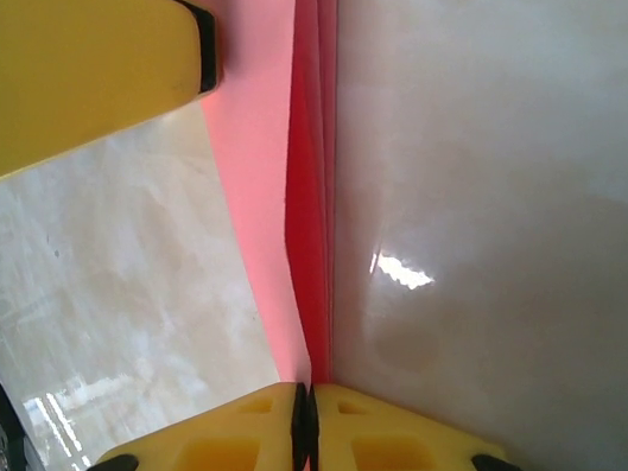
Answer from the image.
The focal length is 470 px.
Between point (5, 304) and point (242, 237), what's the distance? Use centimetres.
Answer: 24.8 cm
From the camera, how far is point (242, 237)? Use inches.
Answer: 3.9 in
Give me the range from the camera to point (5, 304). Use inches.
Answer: 10.8 in
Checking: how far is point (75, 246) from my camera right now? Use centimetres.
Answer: 17.5 cm
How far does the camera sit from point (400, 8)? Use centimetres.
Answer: 6.7 cm
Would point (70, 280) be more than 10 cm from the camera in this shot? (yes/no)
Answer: yes
